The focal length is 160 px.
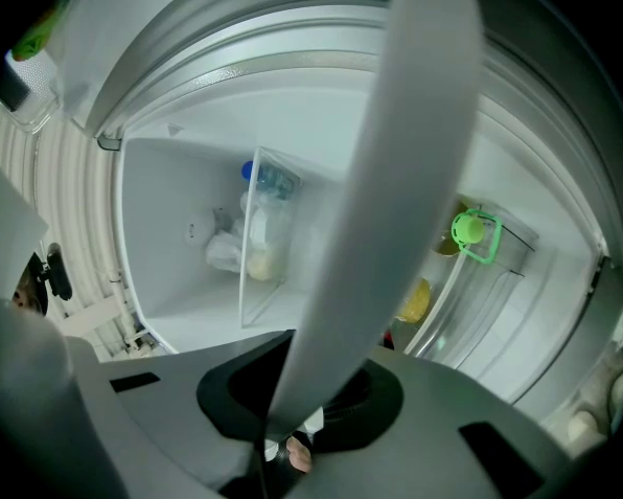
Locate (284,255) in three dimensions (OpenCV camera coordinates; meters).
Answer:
(-0.094, 0.022, 0.551)

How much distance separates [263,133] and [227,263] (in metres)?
0.366

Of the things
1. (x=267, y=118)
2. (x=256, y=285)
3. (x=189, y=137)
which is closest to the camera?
(x=267, y=118)

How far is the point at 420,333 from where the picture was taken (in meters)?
0.260

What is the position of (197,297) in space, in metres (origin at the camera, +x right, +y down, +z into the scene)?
(-0.349, 0.148, 0.407)

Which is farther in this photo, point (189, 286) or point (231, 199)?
point (231, 199)

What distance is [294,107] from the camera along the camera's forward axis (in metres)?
0.122

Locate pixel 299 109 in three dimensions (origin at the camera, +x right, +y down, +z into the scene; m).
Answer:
(-0.011, -0.137, 0.125)

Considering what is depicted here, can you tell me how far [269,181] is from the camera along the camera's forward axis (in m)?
0.336

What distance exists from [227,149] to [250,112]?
166 mm

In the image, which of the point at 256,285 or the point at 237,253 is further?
the point at 256,285

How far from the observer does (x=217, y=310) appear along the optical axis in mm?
391

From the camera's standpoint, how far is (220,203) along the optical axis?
1.430 feet

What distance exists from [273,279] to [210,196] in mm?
334

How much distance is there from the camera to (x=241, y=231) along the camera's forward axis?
1.291 feet

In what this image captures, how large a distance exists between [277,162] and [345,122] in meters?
0.213

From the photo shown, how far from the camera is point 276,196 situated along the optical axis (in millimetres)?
381

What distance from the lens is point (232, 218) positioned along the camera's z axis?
500mm

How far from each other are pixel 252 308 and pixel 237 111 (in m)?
0.460

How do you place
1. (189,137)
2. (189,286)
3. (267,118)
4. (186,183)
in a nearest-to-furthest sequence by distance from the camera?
(267,118) → (189,137) → (186,183) → (189,286)

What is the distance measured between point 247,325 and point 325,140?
0.438m

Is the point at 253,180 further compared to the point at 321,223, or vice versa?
the point at 321,223

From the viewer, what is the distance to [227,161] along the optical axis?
36.0 cm
